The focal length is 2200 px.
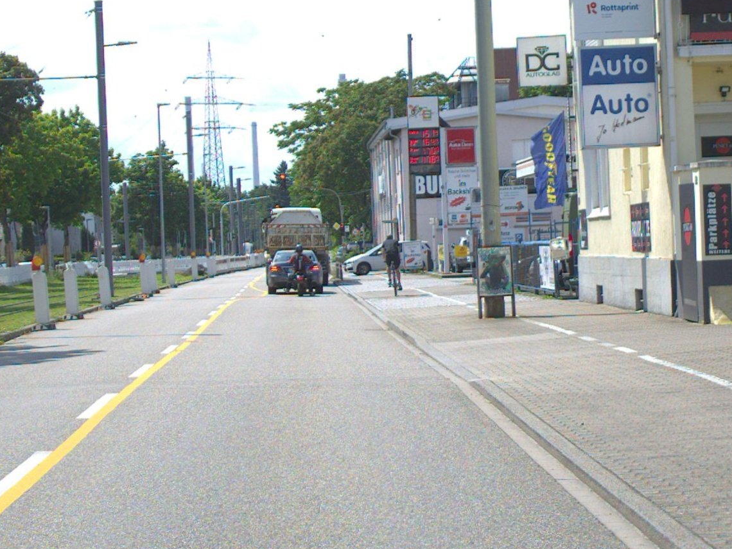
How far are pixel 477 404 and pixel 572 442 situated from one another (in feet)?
14.3

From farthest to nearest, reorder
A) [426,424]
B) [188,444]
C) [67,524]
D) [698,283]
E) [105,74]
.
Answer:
[105,74]
[698,283]
[426,424]
[188,444]
[67,524]

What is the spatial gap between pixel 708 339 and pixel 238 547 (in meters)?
17.7

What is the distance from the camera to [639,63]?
34500 mm

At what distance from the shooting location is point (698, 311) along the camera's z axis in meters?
33.8

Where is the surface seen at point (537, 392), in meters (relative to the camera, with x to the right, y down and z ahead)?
(1.62, 1.11, 20.84)

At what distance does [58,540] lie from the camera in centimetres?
1140

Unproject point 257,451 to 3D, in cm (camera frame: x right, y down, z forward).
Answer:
(-80, 129, 1613)

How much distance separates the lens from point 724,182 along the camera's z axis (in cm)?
3136

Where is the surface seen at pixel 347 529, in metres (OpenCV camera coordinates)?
(-0.10, 1.37, 11.92)

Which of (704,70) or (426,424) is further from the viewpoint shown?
(704,70)

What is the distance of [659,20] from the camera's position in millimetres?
34564

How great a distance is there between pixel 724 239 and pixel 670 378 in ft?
33.9

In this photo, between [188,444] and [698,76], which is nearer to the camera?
[188,444]

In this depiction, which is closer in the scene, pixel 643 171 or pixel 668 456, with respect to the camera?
pixel 668 456

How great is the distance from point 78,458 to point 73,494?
90.0 inches

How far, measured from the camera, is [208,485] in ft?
45.7

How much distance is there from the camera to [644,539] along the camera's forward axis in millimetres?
11670

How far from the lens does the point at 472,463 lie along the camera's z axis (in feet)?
50.3

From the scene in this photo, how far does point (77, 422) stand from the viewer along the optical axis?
18637 millimetres

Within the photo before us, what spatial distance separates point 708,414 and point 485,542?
6716 millimetres

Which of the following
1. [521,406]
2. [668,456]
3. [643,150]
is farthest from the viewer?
[643,150]

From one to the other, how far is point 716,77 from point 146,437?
1985 cm
